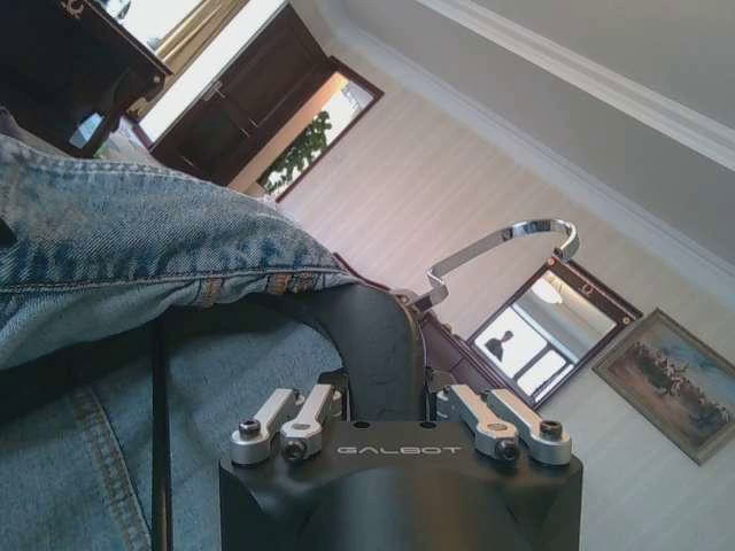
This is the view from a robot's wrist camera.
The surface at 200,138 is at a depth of 4.580 meters.
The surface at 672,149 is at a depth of 2.498 meters.
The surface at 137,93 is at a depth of 2.786 meters.
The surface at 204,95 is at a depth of 4.350 meters.
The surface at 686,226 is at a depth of 2.991 meters.
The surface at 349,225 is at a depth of 4.227 meters.
